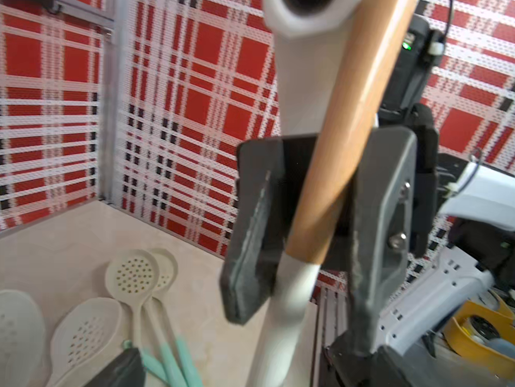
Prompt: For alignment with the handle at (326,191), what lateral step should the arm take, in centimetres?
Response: About 2.5cm right.

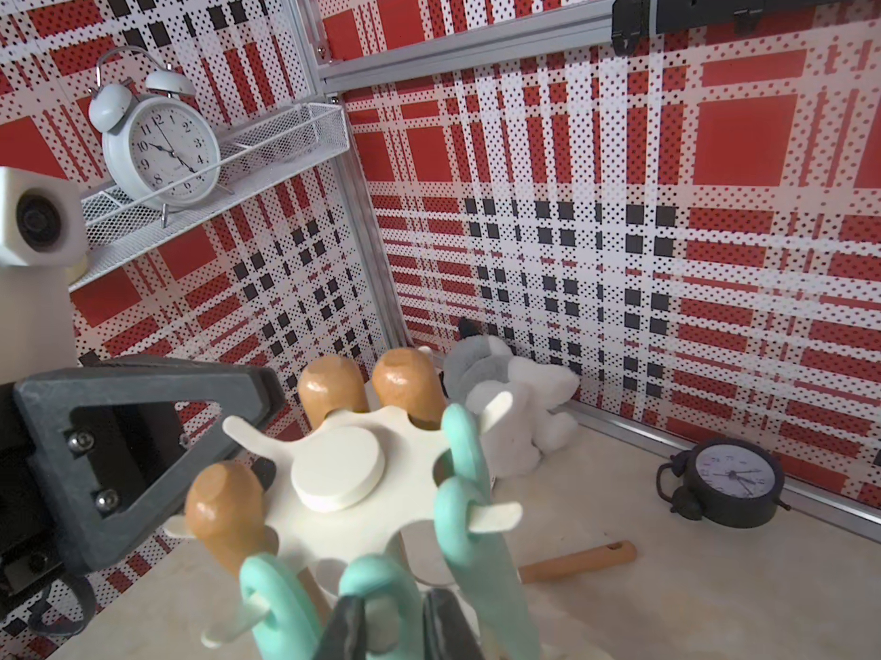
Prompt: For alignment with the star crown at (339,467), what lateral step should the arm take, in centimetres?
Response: About 1.6cm left.

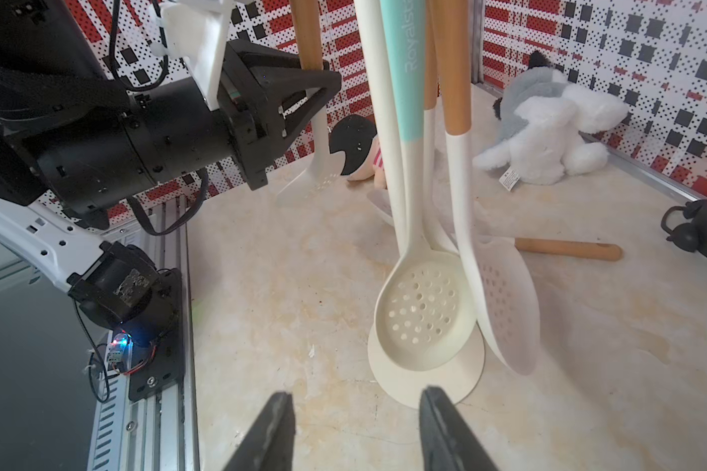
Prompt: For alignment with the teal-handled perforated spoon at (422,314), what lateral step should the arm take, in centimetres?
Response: About 6.2cm right.

